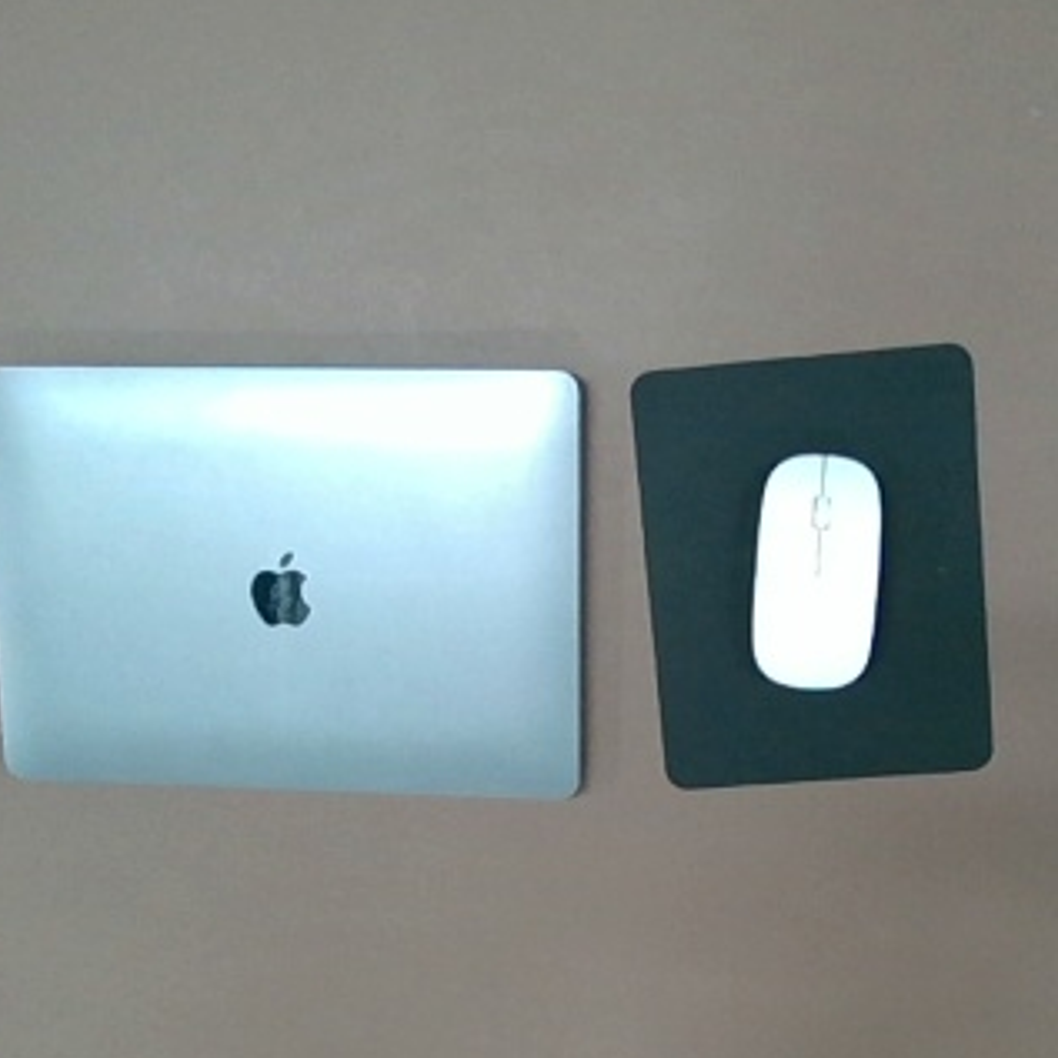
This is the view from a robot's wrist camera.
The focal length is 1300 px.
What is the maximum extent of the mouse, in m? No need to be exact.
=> ~0.11 m.
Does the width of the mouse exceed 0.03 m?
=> Yes.
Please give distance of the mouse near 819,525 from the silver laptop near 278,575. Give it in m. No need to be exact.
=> ~0.27 m.
